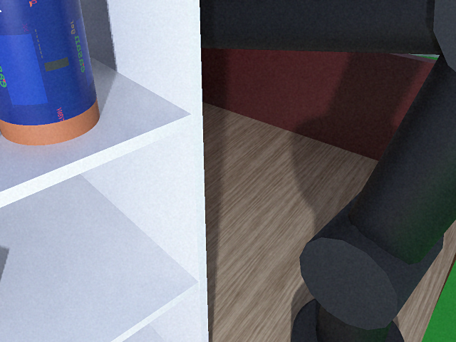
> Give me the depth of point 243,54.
Looks like 1.022m.
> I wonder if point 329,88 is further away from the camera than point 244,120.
No
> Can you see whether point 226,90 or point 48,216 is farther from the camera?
Point 226,90, by depth.
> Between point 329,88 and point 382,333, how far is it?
Straight line: 0.561m.
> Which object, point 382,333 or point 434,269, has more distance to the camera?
It would be point 434,269.
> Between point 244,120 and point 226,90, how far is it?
About 0.087m.
